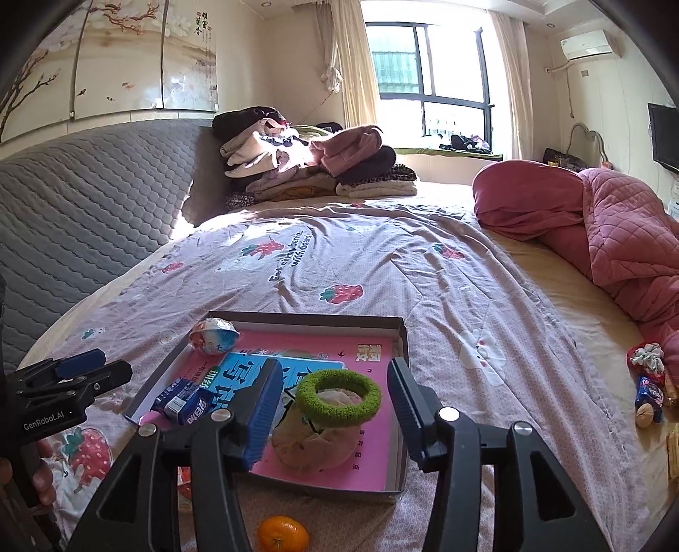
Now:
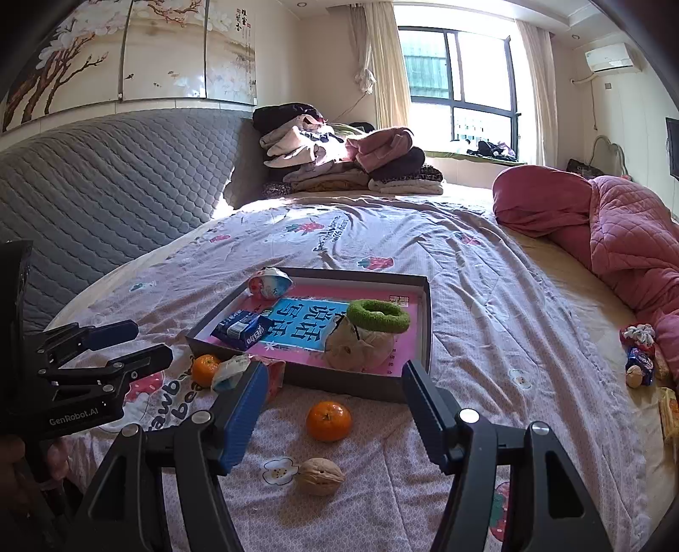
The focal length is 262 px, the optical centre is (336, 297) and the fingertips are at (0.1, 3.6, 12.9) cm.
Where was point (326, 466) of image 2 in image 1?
out of view
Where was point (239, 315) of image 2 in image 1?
[177, 386]
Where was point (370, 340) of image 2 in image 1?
[328, 434]
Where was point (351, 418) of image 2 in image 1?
[308, 535]
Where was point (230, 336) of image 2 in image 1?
[168, 416]
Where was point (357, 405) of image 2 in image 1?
[316, 512]
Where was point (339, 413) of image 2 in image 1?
[292, 534]
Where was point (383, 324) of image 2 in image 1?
[342, 420]
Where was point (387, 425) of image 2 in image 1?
[354, 538]
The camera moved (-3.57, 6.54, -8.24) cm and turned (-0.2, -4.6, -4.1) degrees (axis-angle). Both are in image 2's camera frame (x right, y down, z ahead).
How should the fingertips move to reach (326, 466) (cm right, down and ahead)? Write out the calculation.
Match in image 1: out of view, so can't triangulate
Depth by eye ≈ 17.1 cm
Right of the camera ≈ -0.8 cm
Down from the camera ≈ 13.0 cm
Offset = (right, down, depth) - fingertips = (-0.8, 13.0, 17.1) - (0.1, 3.6, 12.9) = (-0.9, 9.4, 4.2) cm
Would the fingertips close on that exact spot? no
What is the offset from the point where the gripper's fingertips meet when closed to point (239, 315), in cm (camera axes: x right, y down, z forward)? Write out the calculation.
Match in image 1: (177, 386)
Lens distortion: too large to triangulate
Depth by eye ≈ 35.1 cm
Right of the camera ≈ -13.8 cm
Down from the camera ≈ 2.6 cm
Offset = (right, down, depth) - fingertips = (-13.8, 2.6, 35.1) - (0.1, 3.6, 12.9) = (-13.9, -1.0, 22.2) cm
Would the fingertips close on that exact spot? no
